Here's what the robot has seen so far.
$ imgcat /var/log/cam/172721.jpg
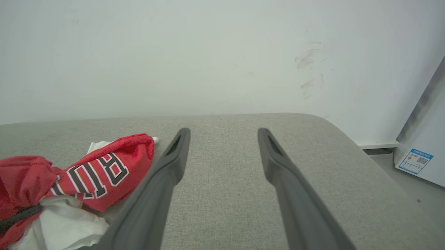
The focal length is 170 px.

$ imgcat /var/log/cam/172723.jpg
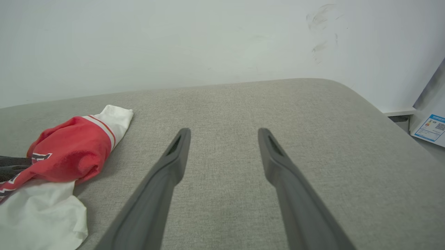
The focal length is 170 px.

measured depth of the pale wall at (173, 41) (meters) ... 0.538
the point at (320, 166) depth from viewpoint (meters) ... 0.224
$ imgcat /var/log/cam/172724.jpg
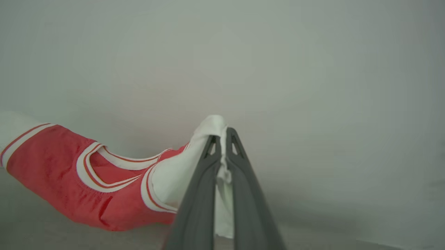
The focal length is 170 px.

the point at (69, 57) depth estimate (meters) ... 0.320
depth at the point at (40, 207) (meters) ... 0.301
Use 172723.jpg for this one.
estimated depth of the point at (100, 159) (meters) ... 0.212
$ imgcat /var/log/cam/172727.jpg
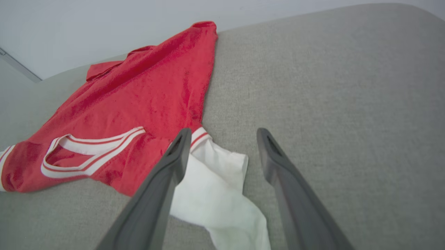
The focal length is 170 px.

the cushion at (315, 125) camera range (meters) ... 0.181
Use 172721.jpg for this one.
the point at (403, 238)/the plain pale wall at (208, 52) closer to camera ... point at (403, 238)
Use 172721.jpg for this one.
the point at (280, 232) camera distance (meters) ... 0.211
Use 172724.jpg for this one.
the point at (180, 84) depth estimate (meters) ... 0.314
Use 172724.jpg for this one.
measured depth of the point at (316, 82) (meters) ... 0.271
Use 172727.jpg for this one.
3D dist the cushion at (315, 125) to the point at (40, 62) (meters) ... 1.104
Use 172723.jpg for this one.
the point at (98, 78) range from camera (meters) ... 0.599
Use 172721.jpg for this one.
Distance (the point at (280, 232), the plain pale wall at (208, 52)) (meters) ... 0.528
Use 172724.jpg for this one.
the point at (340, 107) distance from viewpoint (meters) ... 0.287
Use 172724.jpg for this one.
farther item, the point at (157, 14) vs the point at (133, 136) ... point at (133, 136)
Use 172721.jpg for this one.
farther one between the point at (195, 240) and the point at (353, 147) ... point at (353, 147)
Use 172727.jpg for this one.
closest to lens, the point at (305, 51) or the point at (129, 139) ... point at (129, 139)
